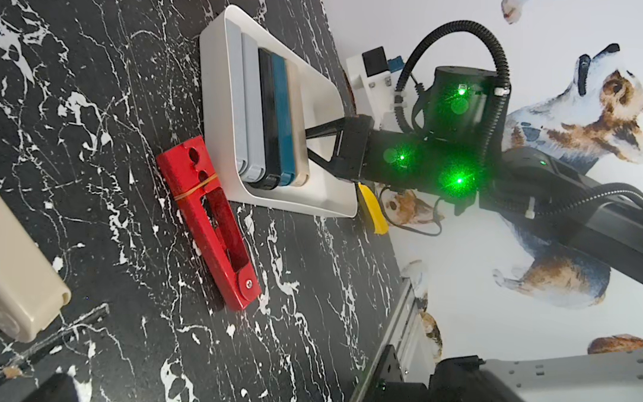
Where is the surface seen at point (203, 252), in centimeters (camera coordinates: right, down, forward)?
(-10.1, 4.0, 32.8)

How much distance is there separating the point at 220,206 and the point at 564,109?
619 mm

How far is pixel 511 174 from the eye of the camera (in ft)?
1.269

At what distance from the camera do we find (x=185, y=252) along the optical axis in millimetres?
318

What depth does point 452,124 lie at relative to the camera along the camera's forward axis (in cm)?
38.0

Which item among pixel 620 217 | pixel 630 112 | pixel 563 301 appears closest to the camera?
pixel 620 217

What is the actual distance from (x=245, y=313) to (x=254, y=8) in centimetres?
35.4

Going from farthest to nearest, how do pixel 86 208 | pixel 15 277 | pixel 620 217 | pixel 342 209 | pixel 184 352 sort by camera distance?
pixel 342 209, pixel 620 217, pixel 184 352, pixel 86 208, pixel 15 277

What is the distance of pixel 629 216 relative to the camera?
1.237 ft

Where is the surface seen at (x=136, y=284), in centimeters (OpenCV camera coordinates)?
(-13.2, 5.5, 27.2)

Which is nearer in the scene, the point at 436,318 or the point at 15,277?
the point at 15,277

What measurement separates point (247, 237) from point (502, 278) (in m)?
0.578

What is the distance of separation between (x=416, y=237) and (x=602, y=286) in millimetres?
302

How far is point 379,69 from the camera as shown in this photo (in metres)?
0.450

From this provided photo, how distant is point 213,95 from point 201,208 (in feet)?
0.341

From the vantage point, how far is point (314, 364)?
0.466 metres

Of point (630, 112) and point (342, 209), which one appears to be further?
point (630, 112)

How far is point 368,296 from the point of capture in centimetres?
64.7

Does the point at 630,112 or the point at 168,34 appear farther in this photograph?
the point at 630,112

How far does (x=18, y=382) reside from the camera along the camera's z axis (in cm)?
19.9

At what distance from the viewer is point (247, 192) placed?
0.353 meters

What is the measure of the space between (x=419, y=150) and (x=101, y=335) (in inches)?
12.43

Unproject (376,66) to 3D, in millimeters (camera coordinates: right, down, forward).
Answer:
(59, -142, 447)
